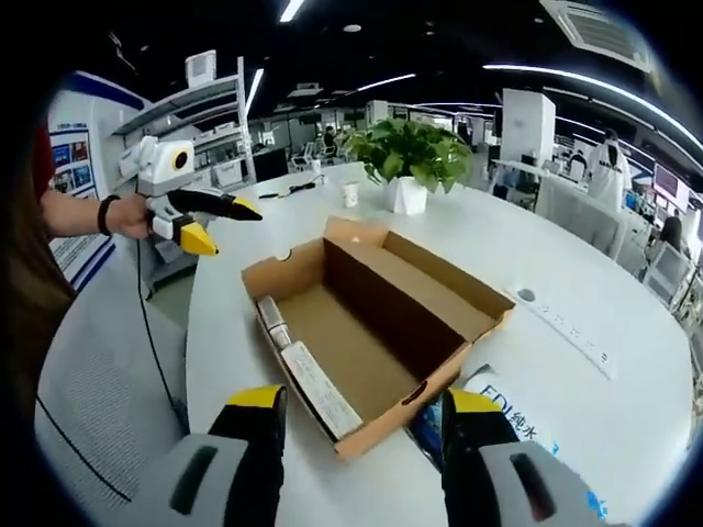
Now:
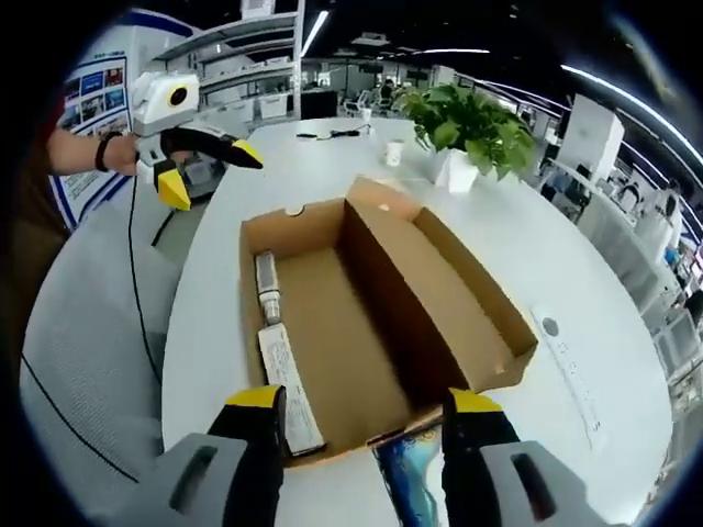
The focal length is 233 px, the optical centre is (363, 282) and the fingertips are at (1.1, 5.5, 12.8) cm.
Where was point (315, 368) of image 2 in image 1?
[338, 367]
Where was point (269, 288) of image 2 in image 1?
[276, 323]
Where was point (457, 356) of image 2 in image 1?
[453, 327]
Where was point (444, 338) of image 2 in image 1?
[439, 318]
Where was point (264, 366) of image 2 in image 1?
[293, 376]
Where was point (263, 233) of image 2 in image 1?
[260, 279]
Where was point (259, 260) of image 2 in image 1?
[262, 304]
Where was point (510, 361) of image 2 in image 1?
[492, 324]
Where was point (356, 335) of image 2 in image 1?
[361, 344]
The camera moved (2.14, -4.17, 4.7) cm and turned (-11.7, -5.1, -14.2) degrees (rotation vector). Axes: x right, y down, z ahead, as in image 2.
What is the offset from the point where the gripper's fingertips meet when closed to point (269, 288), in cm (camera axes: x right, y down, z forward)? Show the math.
Same point in image 1: (276, 323)
Lens distortion: small
With the camera's turn undone = (276, 323) rotated by (11.7, 5.1, 14.2) degrees = (298, 256)
Shift in y = 256 - 288 = -32 px
Pixels from centre = 256 - 282 = -26 px
Depth = (focal length · move down - pixels from centre · move ahead) / shift = (233 · (-4.17) - (-26) · 4.7) / (-32) = (-971.61 - (-122.2)) / (-32) = -849.41 / (-32) = 26.5 cm
Right of the camera ≈ -11.3 cm
Down from the camera ≈ 0.6 cm
Offset = (right, down, depth) - fingertips = (-11.3, 0.6, 26.5) - (1.1, 5.5, 12.8) = (-12.4, -4.9, 13.7) cm
Would the fingertips close on that exact spot? no
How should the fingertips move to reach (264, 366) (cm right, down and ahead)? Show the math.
Same point in image 1: (293, 376)
Lens distortion: significant, but it mostly cancels in the depth
With the camera's turn undone = (293, 376) rotated by (11.7, 5.1, 14.2) degrees = (304, 307)
Shift in y = 307 - 366 = -59 px
Pixels from centre = 307 - 282 = 25 px
Depth = (focal length · move down - pixels from centre · move ahead) / shift = (233 · (-4.17) - 25 · 4.7) / (-59) = (-971.61 - 117.5) / (-59) = -1089.11 / (-59) = 18.5 cm
Right of the camera ≈ -8.8 cm
Down from the camera ≈ 7.5 cm
Offset = (right, down, depth) - fingertips = (-8.8, 7.5, 18.5) - (1.1, 5.5, 12.8) = (-9.9, 2.0, 5.7) cm
Would the fingertips close on that exact spot? no
